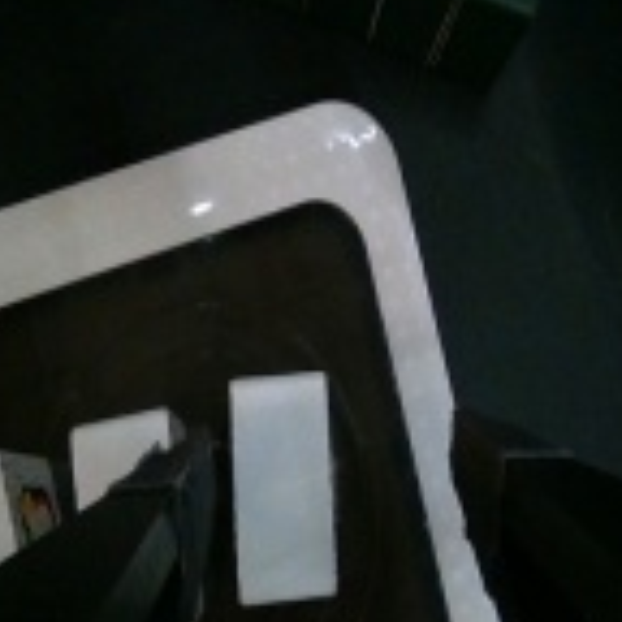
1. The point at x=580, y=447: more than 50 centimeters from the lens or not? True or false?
False.
